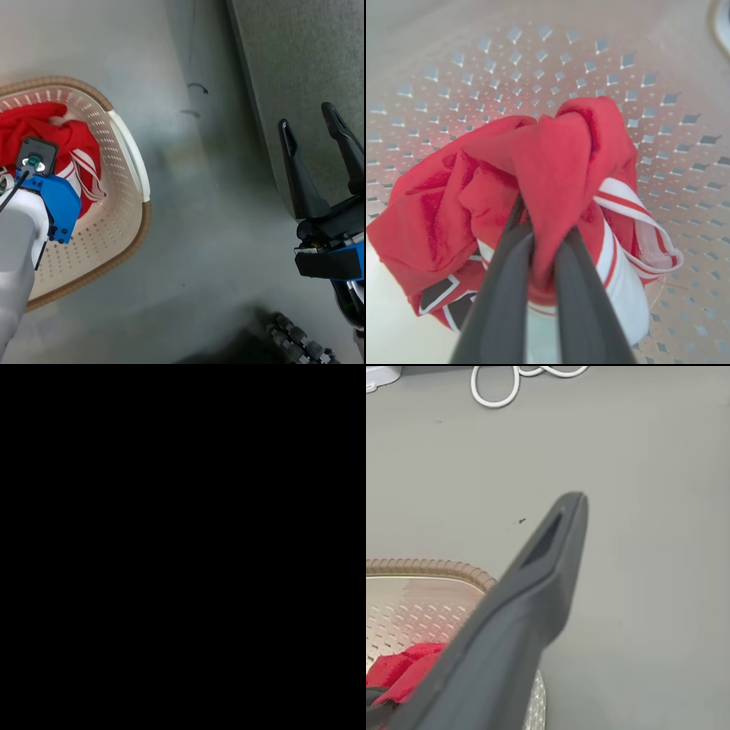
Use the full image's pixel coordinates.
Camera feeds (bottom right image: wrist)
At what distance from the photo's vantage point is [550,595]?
0.285 feet

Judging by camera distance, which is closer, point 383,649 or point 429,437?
point 383,649

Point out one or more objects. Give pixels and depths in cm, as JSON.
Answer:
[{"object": "white box", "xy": [369, 374], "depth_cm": 79.1}]

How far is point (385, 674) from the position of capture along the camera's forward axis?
0.420 meters

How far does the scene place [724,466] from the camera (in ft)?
1.672

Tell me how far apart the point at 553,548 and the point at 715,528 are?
0.418 meters

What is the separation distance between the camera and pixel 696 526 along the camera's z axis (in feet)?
1.577

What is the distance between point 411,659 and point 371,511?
10.70 inches

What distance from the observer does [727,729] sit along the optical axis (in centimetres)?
37.3

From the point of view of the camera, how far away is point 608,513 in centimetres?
52.8

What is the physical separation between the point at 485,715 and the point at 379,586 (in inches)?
13.25

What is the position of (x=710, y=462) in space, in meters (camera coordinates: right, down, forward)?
(0.193, -0.102, 0.521)

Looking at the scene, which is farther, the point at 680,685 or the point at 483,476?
the point at 483,476

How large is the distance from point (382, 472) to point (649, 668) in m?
0.455

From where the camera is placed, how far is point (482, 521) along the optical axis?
1.903 ft

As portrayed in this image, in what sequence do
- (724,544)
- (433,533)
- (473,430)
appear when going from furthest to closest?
(473,430)
(433,533)
(724,544)

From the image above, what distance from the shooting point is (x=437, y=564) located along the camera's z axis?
35.6 centimetres

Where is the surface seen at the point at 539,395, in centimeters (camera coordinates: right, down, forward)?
(-1.6, -22.6, 68.0)
